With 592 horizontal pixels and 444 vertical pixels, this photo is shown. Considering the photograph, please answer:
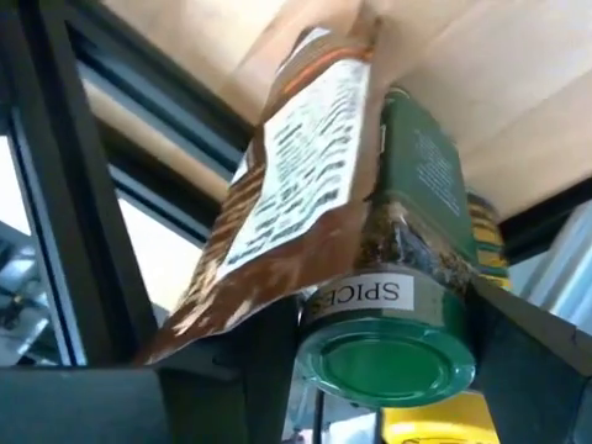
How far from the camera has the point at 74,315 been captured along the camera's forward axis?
0.109 m

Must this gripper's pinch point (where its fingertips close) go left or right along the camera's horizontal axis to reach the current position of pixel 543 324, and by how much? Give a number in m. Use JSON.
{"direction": "right", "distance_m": 0.026}

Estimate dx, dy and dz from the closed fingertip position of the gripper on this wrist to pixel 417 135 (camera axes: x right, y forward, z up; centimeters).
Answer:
(2.0, 2.3, 4.9)

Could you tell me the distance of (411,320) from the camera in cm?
8.2

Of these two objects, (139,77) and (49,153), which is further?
(139,77)

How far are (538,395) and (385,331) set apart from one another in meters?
0.031

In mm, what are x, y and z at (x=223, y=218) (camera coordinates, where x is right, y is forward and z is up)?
(-21, 119, 1)

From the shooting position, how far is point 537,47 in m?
0.134

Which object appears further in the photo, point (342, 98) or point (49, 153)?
point (49, 153)

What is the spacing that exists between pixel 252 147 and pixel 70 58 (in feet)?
0.226

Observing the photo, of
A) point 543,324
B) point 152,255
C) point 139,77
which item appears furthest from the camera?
point 152,255

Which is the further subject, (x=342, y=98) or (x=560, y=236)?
(x=560, y=236)

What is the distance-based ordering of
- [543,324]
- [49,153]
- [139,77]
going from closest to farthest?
[543,324], [49,153], [139,77]

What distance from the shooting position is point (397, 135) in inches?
4.82

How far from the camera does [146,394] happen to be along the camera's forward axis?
0.039 meters

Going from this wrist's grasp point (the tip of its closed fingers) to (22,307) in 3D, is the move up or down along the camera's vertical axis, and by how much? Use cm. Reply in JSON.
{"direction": "down", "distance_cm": 29.6}

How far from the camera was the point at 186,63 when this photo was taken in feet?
0.568

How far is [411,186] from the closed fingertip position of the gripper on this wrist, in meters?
0.032

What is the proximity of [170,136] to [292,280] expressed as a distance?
12.6 centimetres

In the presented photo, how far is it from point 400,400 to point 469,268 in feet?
0.129

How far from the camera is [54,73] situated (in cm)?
13.7

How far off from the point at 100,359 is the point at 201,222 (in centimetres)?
11.1

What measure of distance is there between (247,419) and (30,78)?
12.4 centimetres

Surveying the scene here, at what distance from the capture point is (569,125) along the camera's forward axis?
15.1 centimetres

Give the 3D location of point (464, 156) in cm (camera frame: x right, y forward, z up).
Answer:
(7.5, 17.2, 2.9)

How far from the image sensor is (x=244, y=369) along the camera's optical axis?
0.214 feet

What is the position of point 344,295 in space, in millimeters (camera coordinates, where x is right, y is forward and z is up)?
(11, 87, -16)
